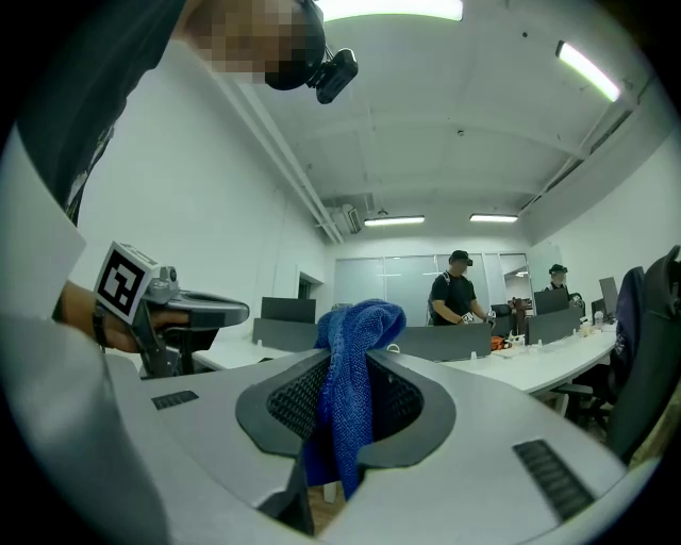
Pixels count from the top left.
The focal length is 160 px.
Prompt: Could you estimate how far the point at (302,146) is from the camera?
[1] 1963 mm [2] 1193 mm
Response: 1

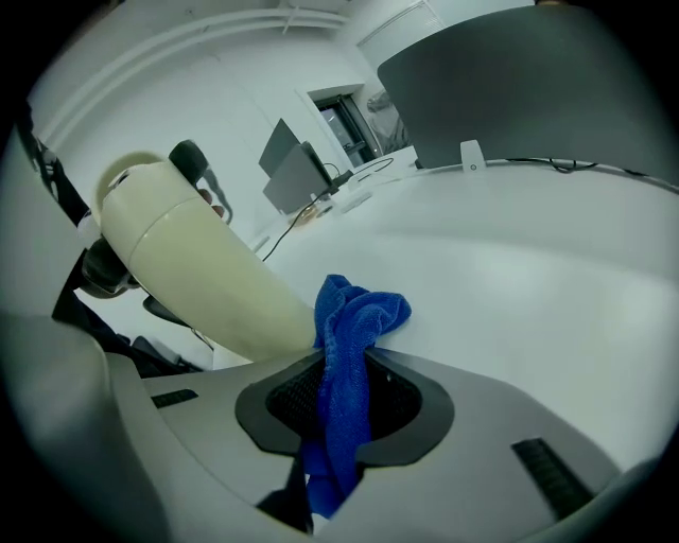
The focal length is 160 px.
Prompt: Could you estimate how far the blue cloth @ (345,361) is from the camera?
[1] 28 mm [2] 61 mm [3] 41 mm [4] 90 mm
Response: 4

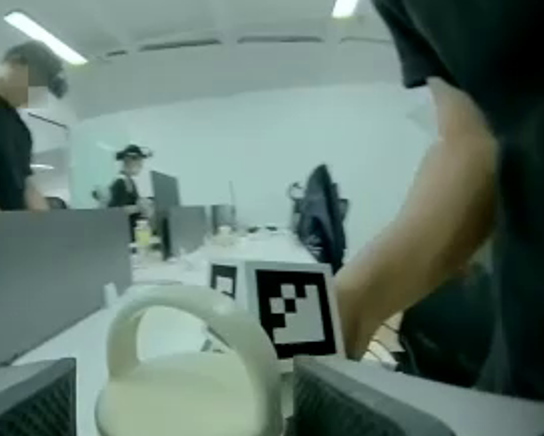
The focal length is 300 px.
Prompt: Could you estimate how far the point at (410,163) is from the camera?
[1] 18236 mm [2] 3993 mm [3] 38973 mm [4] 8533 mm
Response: 2

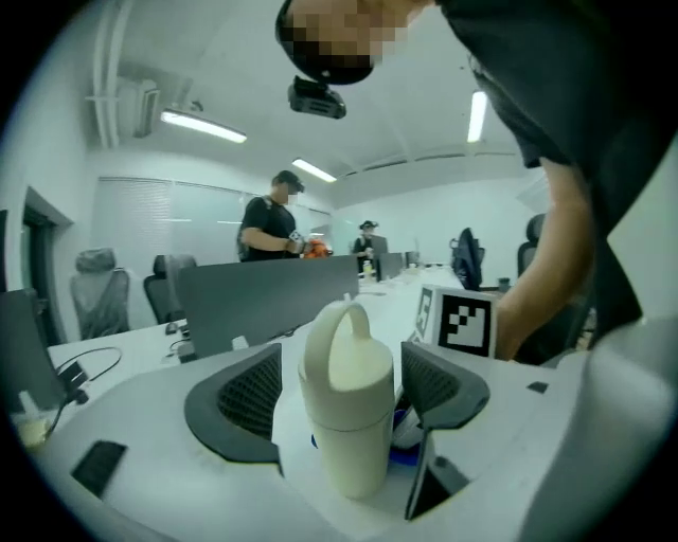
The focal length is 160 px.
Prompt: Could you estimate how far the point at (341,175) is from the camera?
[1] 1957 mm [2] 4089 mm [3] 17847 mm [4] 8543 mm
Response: 2

